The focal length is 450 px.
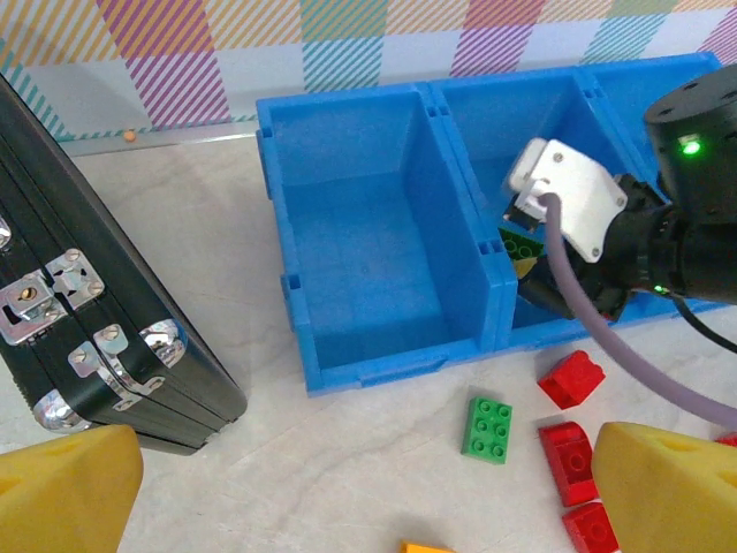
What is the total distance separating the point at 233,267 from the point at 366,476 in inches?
8.86

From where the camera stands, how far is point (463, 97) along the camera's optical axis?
412mm

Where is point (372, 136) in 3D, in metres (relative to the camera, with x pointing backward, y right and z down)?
(-0.430, 0.010, -0.135)

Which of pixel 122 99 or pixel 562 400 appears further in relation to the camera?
pixel 122 99

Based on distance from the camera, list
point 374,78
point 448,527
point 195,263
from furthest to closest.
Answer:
point 374,78 > point 195,263 > point 448,527

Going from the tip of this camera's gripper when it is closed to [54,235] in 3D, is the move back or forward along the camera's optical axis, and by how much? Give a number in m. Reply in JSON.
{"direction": "forward", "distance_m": 0.109}

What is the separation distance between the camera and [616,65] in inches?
17.02

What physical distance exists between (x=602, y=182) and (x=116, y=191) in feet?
1.457

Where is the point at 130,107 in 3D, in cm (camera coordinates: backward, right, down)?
(-48.6, -25.1, -18.4)

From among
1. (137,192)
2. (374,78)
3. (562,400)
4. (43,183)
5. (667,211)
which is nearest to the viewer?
(43,183)

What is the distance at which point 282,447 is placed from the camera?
1.226ft

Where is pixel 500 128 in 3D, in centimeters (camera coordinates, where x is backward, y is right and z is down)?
(-46.5, 14.3, -15.4)

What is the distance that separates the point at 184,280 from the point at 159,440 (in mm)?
192

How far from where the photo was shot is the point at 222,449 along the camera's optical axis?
1.211ft

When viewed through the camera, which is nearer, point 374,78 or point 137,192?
point 137,192

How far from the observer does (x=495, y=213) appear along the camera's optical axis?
1.578 feet

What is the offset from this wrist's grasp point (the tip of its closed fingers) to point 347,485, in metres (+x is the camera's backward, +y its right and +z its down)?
(-0.273, -0.013, 0.133)

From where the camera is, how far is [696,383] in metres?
0.424

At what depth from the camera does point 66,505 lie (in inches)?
2.79

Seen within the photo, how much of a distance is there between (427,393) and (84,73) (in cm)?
44.9

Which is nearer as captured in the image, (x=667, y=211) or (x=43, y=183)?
(x=43, y=183)

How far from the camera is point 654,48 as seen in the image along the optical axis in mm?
577

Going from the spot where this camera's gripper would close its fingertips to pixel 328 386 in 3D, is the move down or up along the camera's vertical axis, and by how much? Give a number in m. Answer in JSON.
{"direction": "down", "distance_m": 0.047}

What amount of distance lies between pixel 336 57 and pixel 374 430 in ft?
1.258

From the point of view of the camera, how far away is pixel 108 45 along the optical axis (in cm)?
41.9

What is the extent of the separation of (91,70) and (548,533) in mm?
588

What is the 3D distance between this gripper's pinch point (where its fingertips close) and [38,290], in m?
0.168
